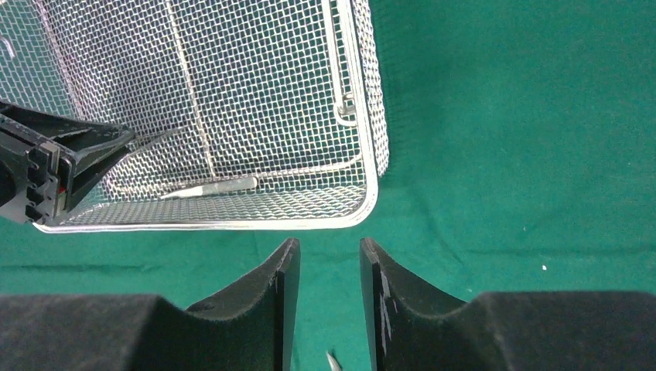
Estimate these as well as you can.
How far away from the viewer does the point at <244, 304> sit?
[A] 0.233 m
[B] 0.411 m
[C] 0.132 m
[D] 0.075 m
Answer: [D] 0.075 m
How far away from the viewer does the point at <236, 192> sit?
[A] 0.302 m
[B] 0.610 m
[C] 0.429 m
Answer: [A] 0.302 m
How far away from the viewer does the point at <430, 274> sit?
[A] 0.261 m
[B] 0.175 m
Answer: [A] 0.261 m
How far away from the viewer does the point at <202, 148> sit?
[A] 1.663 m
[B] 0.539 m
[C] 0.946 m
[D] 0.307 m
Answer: [D] 0.307 m
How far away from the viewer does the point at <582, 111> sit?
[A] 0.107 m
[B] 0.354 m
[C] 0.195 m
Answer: [C] 0.195 m
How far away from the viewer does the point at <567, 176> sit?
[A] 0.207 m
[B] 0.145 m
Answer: [A] 0.207 m
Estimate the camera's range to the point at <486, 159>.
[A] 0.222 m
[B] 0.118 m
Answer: [A] 0.222 m
